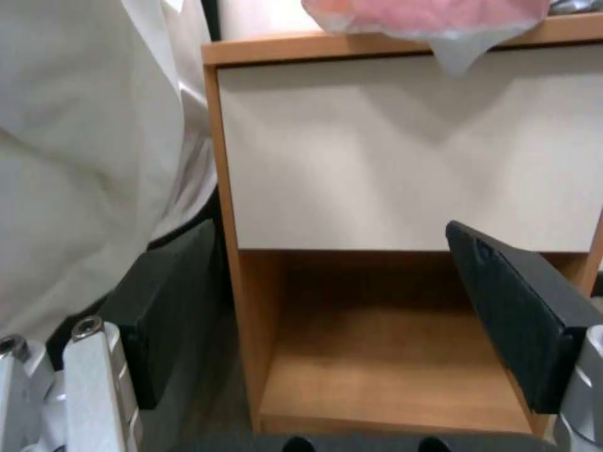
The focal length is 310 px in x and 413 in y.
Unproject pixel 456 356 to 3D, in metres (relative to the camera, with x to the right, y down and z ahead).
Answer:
(0.250, 0.160, 0.496)

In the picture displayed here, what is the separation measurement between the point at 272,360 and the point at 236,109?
1.105 feet

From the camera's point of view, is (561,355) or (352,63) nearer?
(561,355)

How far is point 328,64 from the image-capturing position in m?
0.27

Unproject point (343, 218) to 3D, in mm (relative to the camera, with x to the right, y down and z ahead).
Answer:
(42, -6, 321)

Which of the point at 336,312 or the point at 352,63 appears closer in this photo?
the point at 352,63

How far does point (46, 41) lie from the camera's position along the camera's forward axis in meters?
0.12

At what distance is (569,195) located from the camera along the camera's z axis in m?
0.28

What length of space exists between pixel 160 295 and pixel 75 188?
0.335 feet

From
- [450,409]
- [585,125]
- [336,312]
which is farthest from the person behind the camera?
[336,312]

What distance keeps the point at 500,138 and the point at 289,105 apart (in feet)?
0.63

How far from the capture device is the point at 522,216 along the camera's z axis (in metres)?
0.30

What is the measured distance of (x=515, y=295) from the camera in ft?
0.28

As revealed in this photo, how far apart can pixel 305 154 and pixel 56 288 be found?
0.21m

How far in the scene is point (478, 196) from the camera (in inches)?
11.64

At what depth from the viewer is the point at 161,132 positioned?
0.502ft

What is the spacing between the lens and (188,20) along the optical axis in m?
0.40

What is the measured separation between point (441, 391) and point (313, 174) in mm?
331

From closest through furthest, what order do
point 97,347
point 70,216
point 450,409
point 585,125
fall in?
point 97,347 → point 70,216 → point 585,125 → point 450,409

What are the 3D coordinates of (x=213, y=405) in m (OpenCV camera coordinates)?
(-0.156, 0.234, 0.529)

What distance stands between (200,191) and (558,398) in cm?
39.3

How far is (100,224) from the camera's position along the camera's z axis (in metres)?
0.17

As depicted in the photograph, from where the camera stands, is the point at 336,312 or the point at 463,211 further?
the point at 336,312
